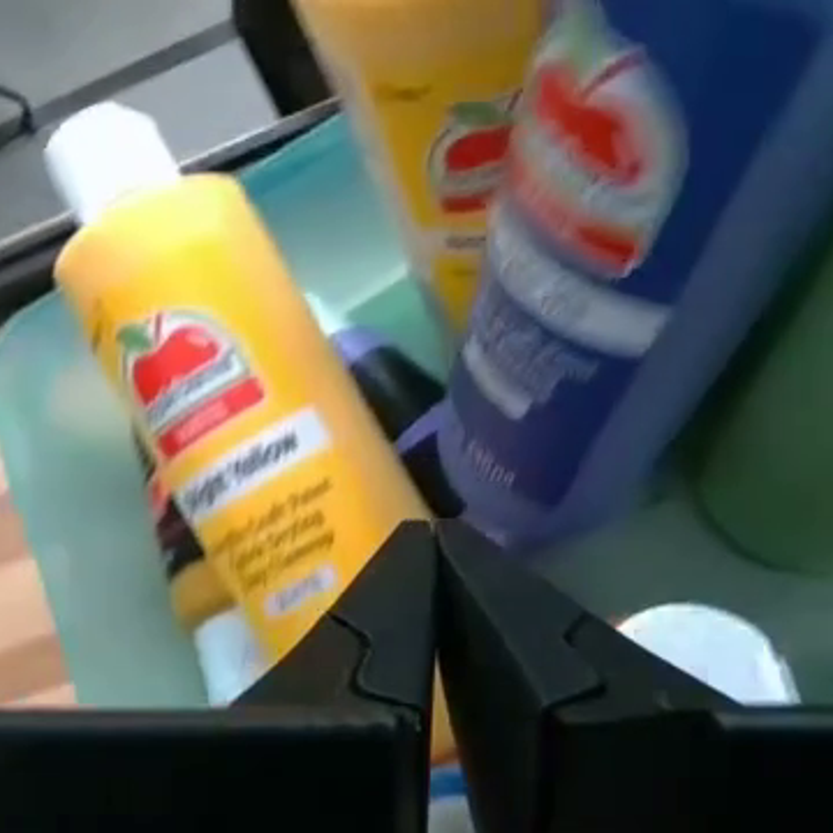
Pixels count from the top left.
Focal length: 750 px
the white cap @ <107, 151> - width: 27 mm.
